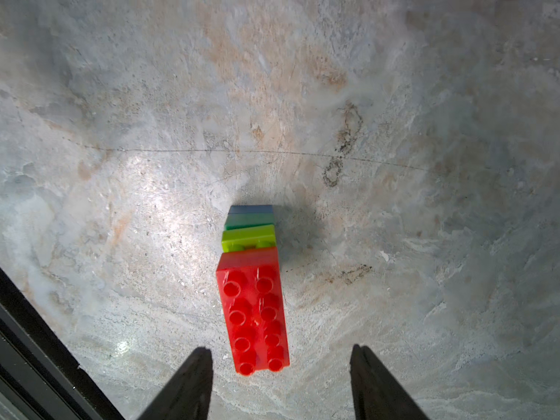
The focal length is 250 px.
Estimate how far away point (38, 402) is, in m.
0.231
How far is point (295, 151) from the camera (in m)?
0.180
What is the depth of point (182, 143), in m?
0.171
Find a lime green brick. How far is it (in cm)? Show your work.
Location: (256, 237)
Edges: (221, 242), (274, 235)
Size in the image = √((274 - 221)² + (242 - 235)²) = 53 px
Physical size ≈ 3.1 cm
Distance = focal length × physical size / size in the image = 250 × 3.1 / 53 = 14.6 cm
